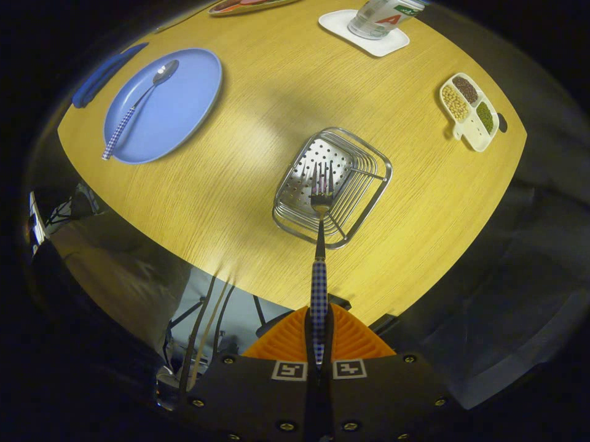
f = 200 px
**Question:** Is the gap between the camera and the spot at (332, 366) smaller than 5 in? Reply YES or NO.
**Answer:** YES

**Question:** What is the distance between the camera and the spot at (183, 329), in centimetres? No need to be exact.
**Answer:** Roughly 119 cm.

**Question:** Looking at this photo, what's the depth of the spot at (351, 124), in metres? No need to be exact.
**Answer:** 0.23 m.

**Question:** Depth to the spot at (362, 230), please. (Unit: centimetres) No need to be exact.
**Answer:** Looks like 28 cm.

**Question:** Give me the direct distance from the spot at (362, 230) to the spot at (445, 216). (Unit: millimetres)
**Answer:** It's about 170 mm.

